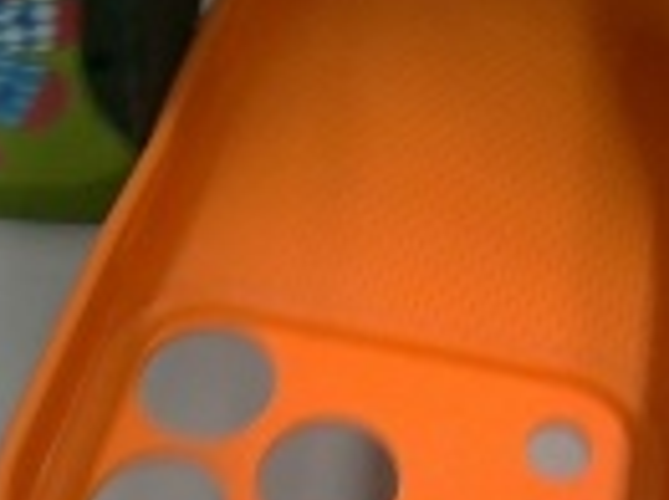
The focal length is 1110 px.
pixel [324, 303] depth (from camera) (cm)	14
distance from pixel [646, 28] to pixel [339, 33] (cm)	5
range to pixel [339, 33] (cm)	17
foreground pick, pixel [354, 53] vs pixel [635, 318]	pixel [635, 318]
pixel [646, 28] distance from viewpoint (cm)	17
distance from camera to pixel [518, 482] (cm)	13
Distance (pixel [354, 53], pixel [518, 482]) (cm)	7
